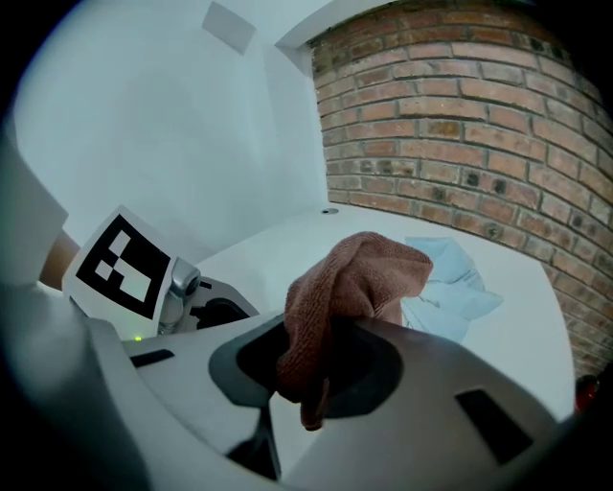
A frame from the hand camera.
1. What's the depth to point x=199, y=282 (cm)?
12.7 centimeters.
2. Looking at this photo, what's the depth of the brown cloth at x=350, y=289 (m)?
0.085 meters.
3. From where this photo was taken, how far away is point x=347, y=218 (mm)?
474 millimeters.
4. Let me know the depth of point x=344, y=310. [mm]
83 millimeters.
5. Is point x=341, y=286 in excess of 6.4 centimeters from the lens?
Yes.
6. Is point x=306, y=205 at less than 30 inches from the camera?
Yes.
